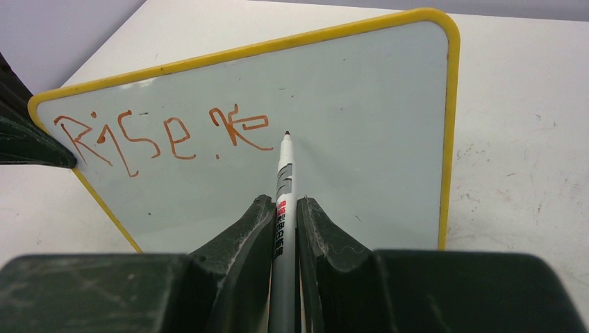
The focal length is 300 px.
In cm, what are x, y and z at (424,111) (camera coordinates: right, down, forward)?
(8.2, -3.4, 18.6)

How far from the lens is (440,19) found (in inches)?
6.20

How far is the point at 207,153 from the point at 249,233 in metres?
0.15

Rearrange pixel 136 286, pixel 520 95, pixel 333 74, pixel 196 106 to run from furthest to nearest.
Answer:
pixel 520 95 → pixel 196 106 → pixel 333 74 → pixel 136 286

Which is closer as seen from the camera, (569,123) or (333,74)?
(333,74)

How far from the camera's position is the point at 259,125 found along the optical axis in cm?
20.8

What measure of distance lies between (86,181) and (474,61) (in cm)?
46.5

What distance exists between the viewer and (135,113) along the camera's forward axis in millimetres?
217

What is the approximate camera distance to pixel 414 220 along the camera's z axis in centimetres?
23.9

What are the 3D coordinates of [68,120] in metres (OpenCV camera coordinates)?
(-0.170, -0.035, 0.226)

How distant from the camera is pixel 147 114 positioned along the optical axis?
0.22 m

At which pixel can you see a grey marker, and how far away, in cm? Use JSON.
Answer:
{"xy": [284, 201], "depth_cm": 13.6}

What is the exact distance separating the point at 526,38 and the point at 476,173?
22.2 cm

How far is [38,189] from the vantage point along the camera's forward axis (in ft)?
1.61

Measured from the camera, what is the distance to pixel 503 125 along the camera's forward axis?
0.34 m

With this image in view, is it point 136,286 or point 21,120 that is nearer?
point 136,286

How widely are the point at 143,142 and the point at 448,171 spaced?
225 mm

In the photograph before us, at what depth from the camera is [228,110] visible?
0.676 feet
